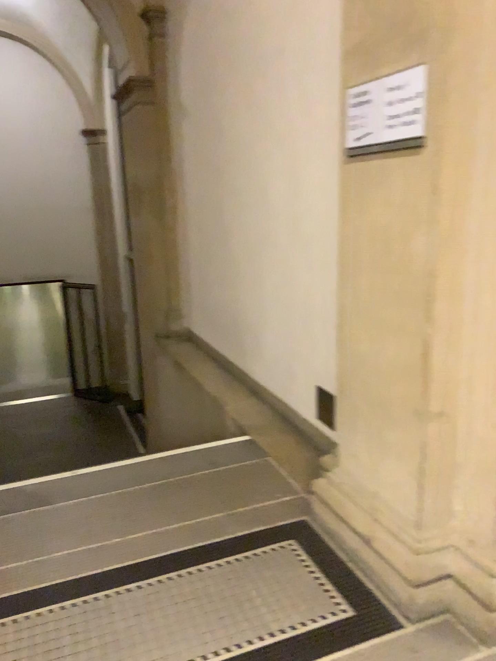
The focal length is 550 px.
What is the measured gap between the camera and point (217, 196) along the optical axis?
4344mm

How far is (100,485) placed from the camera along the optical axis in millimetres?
2859

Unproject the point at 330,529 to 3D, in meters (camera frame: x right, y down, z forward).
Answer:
(0.34, 0.85, 2.32)

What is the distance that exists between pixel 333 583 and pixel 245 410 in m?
1.84

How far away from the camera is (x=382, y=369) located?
2.01 metres

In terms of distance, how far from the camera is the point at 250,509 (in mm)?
2596

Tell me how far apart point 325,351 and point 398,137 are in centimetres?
138

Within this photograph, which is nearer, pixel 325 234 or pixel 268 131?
pixel 325 234

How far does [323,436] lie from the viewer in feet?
10.3

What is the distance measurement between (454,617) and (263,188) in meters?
2.55

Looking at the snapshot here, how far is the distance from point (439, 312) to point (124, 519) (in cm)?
171

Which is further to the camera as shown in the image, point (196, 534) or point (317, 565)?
point (196, 534)

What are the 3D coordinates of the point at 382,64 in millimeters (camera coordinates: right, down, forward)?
(436, -864, 1800)

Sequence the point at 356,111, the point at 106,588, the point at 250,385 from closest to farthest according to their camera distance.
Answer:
the point at 356,111 → the point at 106,588 → the point at 250,385

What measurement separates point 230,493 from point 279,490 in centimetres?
25

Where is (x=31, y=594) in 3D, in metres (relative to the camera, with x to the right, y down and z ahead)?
(-0.83, 1.01, 2.09)

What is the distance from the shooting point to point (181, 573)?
218 centimetres

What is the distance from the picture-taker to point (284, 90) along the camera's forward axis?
307 cm

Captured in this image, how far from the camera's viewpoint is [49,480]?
9.46 feet

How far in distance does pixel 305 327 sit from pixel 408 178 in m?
1.52

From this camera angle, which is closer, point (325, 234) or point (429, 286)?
point (429, 286)

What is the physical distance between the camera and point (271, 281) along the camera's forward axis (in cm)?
355

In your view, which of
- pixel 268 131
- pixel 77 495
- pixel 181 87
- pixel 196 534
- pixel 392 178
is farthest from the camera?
pixel 181 87
